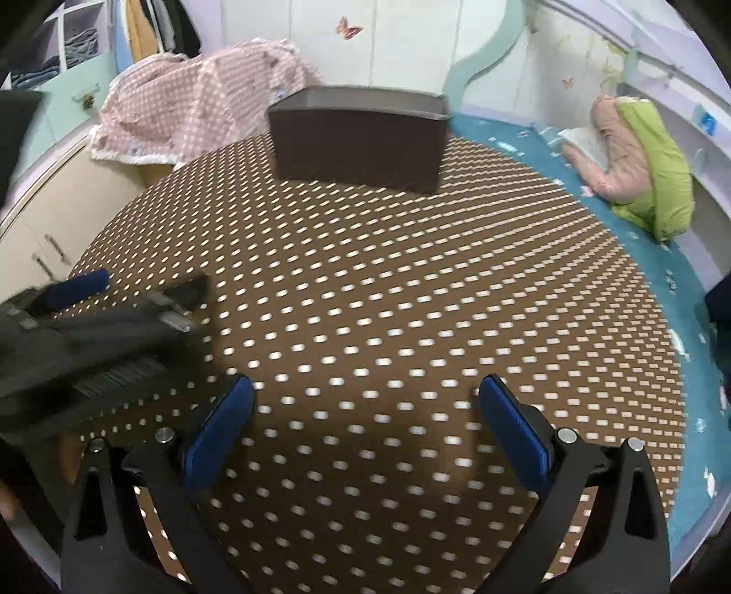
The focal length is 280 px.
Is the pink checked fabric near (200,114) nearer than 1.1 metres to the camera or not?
Yes.

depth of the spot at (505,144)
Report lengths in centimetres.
Approx. 100.0 centimetres.

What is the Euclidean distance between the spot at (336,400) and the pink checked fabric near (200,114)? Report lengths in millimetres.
Approx. 762 millimetres.

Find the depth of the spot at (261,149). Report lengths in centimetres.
Approx. 28.4 centimetres.

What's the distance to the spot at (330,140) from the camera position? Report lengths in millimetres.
Approx. 186 millimetres.

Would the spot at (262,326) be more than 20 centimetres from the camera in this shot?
No.

